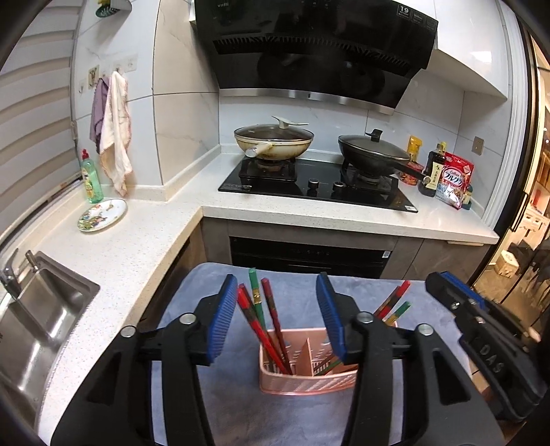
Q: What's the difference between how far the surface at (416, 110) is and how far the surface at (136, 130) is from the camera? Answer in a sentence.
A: I'd say 35cm.
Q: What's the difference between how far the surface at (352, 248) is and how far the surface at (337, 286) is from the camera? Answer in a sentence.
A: I'd say 22cm.
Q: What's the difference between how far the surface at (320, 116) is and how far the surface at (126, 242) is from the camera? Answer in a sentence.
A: I'd say 52cm.
